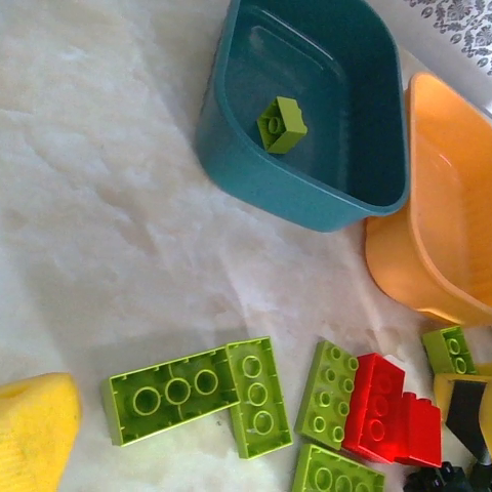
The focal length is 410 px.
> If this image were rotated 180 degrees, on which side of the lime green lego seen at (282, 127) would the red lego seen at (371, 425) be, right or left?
left
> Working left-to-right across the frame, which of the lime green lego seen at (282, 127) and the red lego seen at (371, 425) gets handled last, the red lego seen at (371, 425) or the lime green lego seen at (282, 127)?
the red lego
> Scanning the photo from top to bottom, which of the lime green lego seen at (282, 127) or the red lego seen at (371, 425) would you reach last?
the red lego
